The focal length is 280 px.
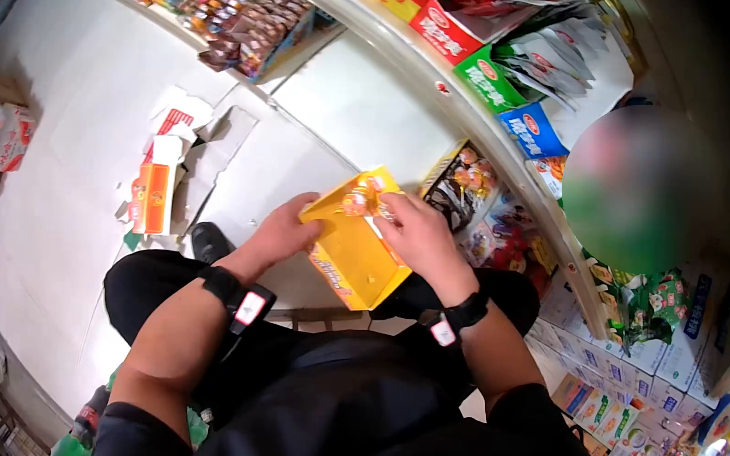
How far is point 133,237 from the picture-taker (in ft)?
1.965

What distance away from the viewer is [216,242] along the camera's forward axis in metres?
0.737

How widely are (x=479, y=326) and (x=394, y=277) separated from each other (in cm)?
20.6

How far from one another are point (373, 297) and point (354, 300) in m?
0.035

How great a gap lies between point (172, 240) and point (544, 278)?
1.114 metres

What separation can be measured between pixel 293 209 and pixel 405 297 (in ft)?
1.232

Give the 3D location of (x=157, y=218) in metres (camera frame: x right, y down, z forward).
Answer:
(-0.583, -0.038, 0.645)

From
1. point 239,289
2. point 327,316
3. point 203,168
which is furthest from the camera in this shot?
point 327,316

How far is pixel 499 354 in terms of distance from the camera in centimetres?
32.9

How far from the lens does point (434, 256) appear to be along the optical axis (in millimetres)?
359

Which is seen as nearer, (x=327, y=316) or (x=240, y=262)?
(x=240, y=262)

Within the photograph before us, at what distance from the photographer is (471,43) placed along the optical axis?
219 mm

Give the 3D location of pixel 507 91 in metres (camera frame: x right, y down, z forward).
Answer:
(0.145, -0.140, 0.238)

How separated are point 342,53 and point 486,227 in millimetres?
574

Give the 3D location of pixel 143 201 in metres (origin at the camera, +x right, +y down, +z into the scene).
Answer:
(-0.616, -0.088, 0.616)

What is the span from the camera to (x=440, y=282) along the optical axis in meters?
0.361

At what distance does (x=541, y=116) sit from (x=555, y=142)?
31mm

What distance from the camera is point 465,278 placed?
35.4 cm

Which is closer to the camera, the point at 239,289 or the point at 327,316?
the point at 239,289

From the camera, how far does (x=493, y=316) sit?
13.38 inches

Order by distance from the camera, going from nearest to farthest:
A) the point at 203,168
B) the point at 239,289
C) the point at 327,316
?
the point at 239,289 → the point at 203,168 → the point at 327,316

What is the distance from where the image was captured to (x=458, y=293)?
35.5cm
